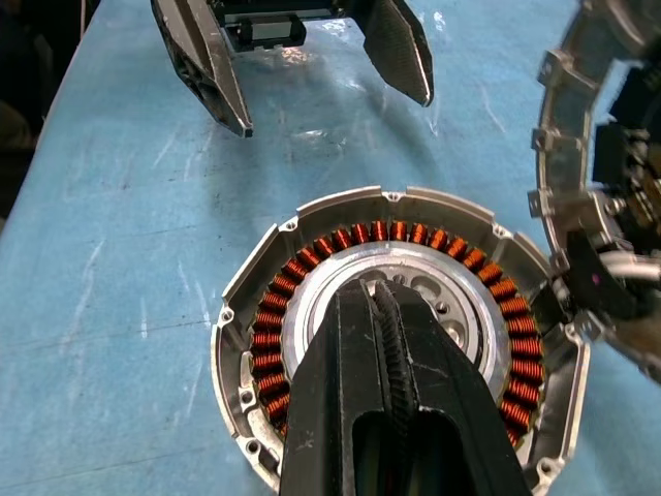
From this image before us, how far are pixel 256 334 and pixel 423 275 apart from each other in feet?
0.17

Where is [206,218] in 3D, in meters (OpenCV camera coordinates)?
(-0.050, -0.014, 0.176)

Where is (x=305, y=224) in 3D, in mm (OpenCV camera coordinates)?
(-6, -8, 129)

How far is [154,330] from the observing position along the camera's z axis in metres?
0.15

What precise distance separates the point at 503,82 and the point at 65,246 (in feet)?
0.79

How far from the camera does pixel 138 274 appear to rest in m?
0.16

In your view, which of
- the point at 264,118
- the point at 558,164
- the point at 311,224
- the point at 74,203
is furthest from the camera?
the point at 264,118

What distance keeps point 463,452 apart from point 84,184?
0.20m

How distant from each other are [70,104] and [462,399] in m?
0.27

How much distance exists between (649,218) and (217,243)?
13.9 centimetres

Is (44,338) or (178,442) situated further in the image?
(44,338)

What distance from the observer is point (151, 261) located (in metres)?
0.16

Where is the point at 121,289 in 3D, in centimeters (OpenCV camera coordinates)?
(-7.8, 1.5, 15.7)

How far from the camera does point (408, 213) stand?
0.13m

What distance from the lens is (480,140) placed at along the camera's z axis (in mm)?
200

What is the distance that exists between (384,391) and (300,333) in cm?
4.8

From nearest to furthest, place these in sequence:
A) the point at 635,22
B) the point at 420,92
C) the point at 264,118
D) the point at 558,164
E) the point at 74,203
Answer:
the point at 635,22
the point at 558,164
the point at 420,92
the point at 74,203
the point at 264,118

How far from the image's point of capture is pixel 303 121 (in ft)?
0.70

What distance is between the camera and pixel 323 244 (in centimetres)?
12.7

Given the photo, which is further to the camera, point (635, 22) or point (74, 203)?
point (74, 203)

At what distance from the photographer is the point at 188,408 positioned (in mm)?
129

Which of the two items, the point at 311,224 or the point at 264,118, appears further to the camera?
the point at 264,118

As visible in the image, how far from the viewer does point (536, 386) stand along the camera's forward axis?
0.334 ft
